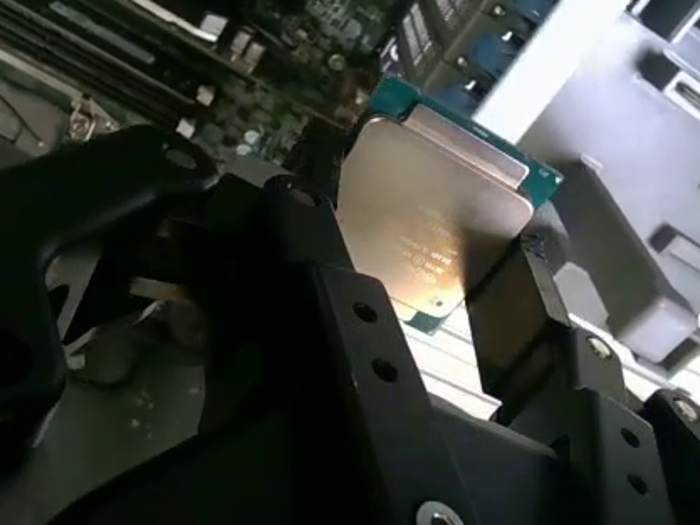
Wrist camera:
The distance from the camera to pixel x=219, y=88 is 33.8 cm.
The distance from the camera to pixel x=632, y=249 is 30.5 cm.
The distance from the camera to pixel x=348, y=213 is 14.2 cm.
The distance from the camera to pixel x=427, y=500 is 6.5 cm.
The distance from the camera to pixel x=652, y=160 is 38.0 cm.
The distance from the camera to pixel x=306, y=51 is 32.9 cm.
